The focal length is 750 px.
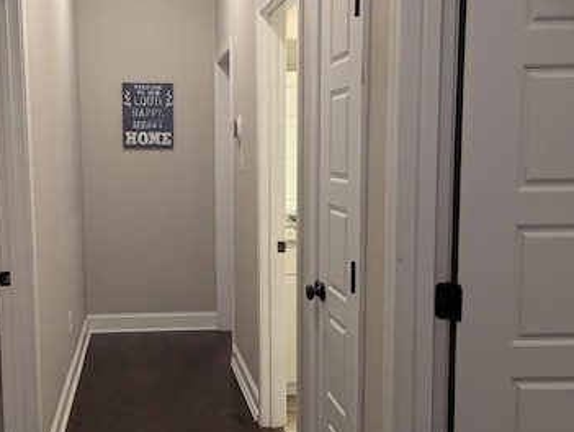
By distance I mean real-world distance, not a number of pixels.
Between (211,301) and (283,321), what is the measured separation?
7.25ft

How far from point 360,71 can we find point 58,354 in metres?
2.38

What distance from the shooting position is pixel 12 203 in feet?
9.22

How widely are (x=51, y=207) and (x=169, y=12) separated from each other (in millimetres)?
2686

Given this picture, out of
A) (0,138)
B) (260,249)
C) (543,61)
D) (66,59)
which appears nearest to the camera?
(543,61)

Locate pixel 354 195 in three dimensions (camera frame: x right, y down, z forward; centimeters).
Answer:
(19, -6, 224)

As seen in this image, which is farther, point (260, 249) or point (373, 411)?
point (260, 249)

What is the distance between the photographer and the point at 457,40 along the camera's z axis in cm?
186

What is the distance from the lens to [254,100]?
13.2ft

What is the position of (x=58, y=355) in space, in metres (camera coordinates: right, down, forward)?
(-1.17, 0.72, 3.74)

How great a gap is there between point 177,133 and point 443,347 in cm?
432

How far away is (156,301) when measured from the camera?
6023mm

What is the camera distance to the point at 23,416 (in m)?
2.86

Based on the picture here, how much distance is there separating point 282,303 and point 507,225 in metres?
2.22

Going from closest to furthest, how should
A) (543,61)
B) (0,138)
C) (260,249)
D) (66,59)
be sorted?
(543,61) → (0,138) → (260,249) → (66,59)

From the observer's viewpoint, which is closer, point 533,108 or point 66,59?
point 533,108

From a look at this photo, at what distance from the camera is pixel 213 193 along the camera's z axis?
6.04 m

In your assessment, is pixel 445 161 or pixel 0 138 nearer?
pixel 445 161

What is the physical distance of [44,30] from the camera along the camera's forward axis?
3620 mm

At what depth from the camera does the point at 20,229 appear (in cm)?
282

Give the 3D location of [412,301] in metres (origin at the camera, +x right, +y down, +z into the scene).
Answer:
(0.31, 0.21, 1.89)

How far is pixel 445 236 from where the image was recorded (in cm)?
190

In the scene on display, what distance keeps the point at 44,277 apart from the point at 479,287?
213 centimetres
